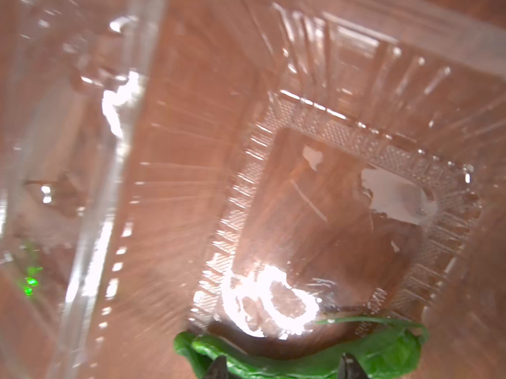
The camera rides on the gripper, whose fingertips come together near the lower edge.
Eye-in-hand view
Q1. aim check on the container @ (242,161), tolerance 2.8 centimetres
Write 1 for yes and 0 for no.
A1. 0

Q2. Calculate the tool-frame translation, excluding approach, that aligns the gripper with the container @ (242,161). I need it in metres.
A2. left by 0.02 metres, then up by 0.06 metres

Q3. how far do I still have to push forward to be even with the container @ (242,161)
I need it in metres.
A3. 0.06 metres

